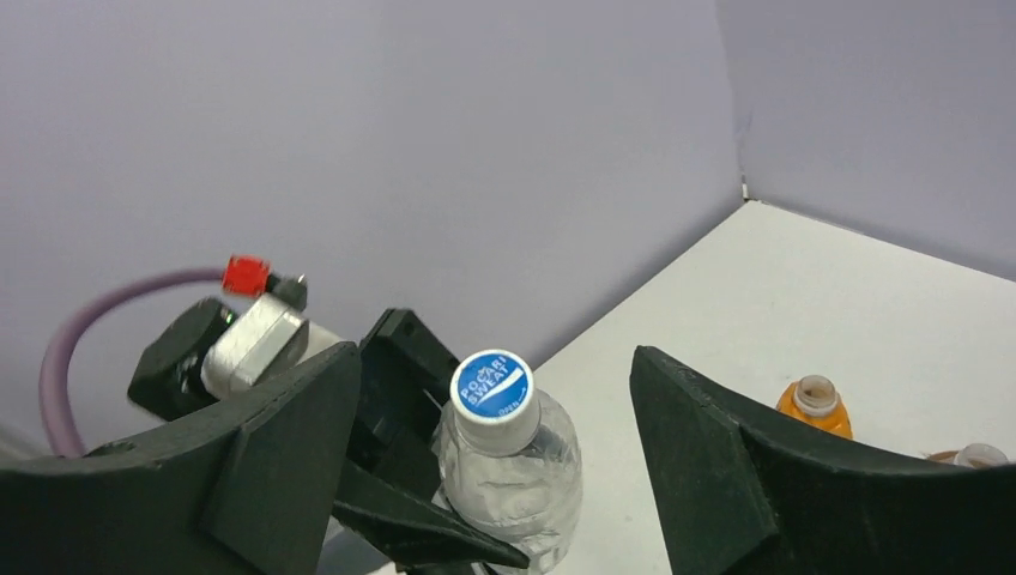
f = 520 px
the white cap at (495, 404) est. width ... 0.03 metres
distance camera to the orange bottle ... 0.43 metres
